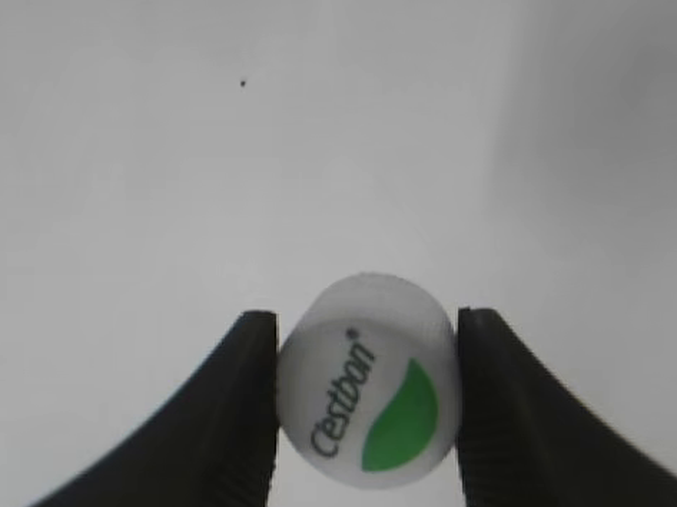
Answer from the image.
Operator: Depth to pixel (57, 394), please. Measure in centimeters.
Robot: 19.9 centimeters
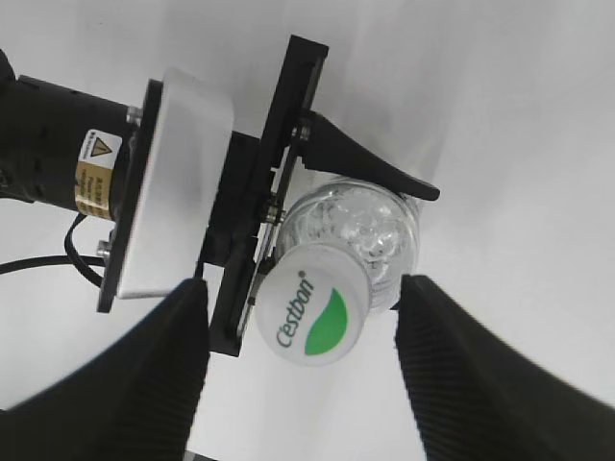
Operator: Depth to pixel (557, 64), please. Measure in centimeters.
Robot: 25.5 centimeters
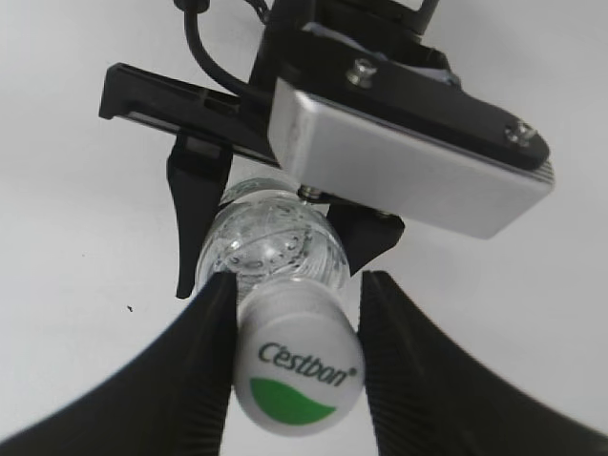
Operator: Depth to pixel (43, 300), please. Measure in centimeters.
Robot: 26.9 centimeters
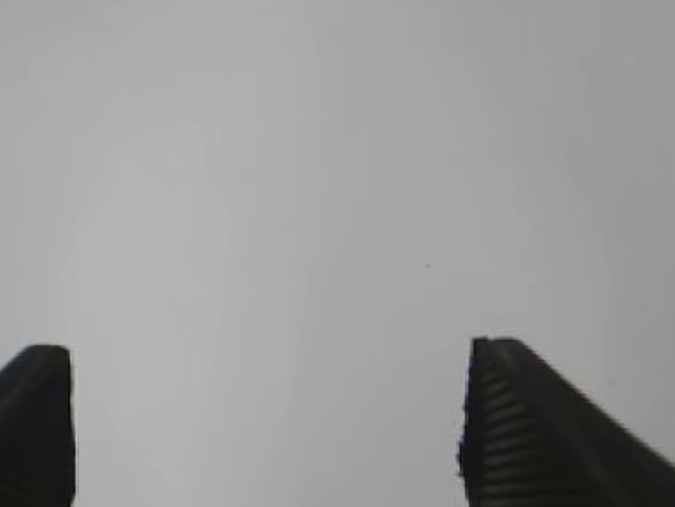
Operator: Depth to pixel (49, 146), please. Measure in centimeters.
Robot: 43.9 centimeters
